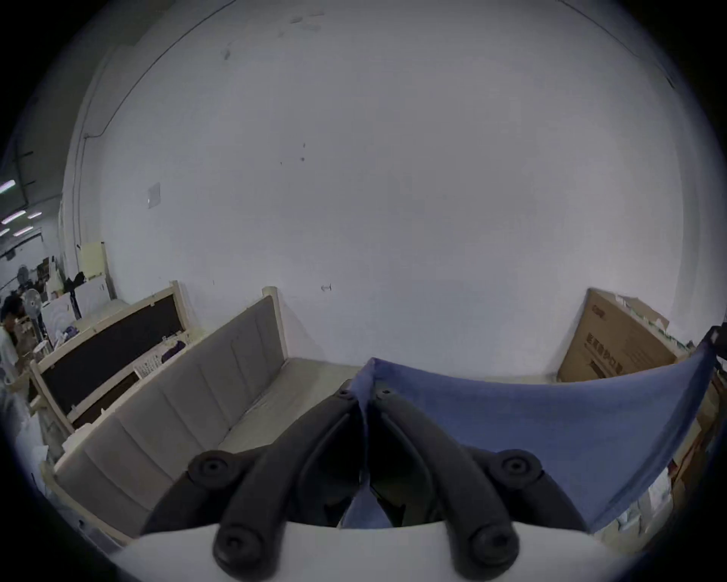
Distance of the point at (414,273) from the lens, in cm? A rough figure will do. around 82 centimeters
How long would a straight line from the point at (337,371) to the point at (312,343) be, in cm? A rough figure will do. around 19 centimeters
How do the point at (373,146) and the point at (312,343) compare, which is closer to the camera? the point at (373,146)
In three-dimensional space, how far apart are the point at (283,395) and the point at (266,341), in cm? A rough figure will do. around 25 centimeters
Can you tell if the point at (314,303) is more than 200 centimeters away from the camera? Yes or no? no
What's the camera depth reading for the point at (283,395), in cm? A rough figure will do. around 82 centimeters
